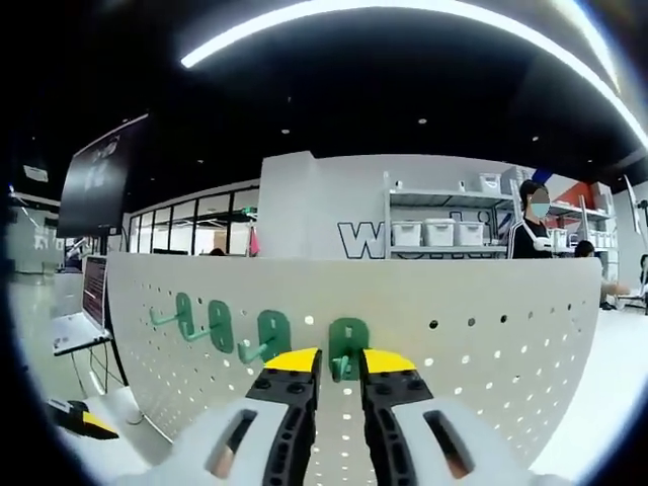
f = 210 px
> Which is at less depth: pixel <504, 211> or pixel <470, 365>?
pixel <470, 365>
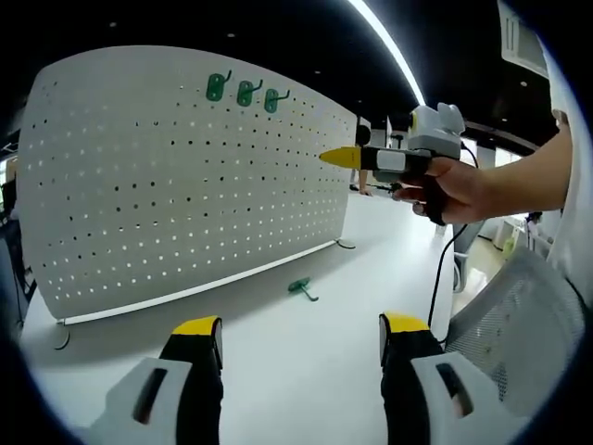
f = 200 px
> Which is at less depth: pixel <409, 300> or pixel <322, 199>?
pixel <409, 300>
